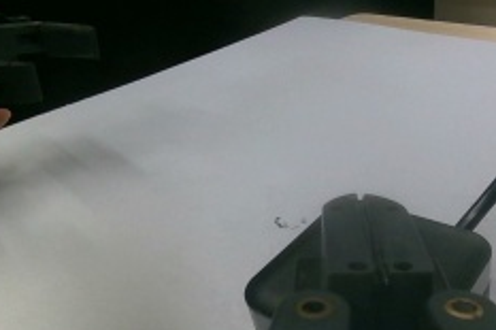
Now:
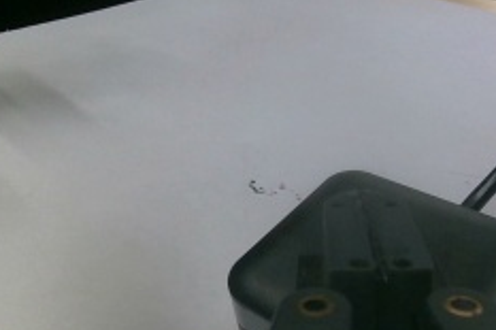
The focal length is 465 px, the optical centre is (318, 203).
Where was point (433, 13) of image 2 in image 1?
[444, 50]
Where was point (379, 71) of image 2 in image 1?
[394, 108]
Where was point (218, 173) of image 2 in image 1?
[250, 212]
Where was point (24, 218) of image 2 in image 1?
[90, 261]
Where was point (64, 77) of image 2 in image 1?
[119, 140]
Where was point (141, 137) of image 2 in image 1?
[184, 186]
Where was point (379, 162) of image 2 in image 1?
[392, 192]
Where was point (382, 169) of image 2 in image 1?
[394, 197]
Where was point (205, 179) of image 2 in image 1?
[239, 218]
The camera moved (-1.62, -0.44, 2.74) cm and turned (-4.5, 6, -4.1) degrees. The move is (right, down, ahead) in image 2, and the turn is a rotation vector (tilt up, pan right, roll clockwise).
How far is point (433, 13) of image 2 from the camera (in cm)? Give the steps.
In image 1: (444, 50)
Lens distortion: small
Corrected for the turn = (444, 50) rotated by (4.5, -6, 4.1) degrees = (408, 20)
Shift in x = 408 - 433 = -25 px
Pixels from centre = 408 - 318 = 90 px
Depth = (focal length * move right - pixels from centre * move ahead) / shift = (465 * (-1.62) - 90 * 2.74) / (-25) = (-753.3 - 246.6) / (-25) = -999.9 / (-25) = 40.0 cm
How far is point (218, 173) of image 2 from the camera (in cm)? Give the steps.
In image 1: (250, 212)
Lens distortion: small
Corrected for the turn = (250, 212) rotated by (4.5, -6, 4.1) degrees = (200, 168)
Shift in x = 200 - 218 = -18 px
Pixels from centre = 200 - 318 = -118 px
Depth = (focal length * move right - pixels from centre * move ahead) / shift = (465 * (-1.62) - (-118) * 2.74) / (-18) = (-753.3 - (-323.32)) / (-18) = -429.98 / (-18) = 23.9 cm
